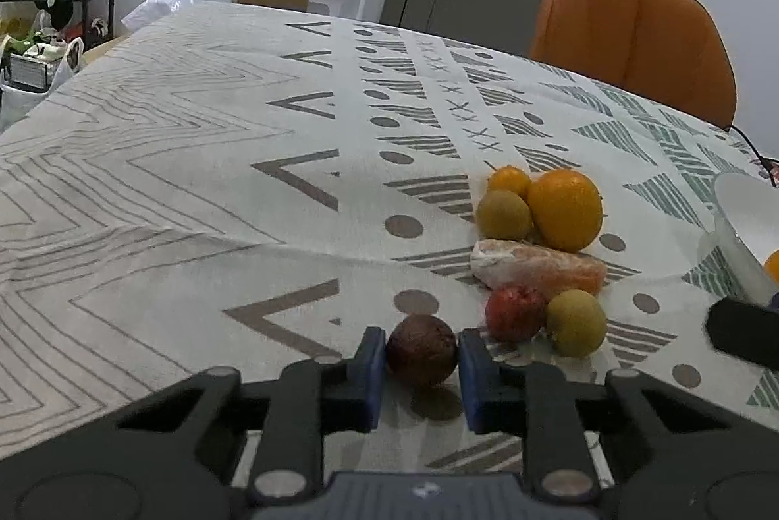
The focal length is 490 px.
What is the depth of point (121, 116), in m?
0.236
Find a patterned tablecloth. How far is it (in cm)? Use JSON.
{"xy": [153, 179], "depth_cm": 20.3}
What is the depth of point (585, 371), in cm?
19.0
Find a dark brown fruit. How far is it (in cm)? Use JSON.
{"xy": [422, 350], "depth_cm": 14.0}
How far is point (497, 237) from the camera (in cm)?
23.7
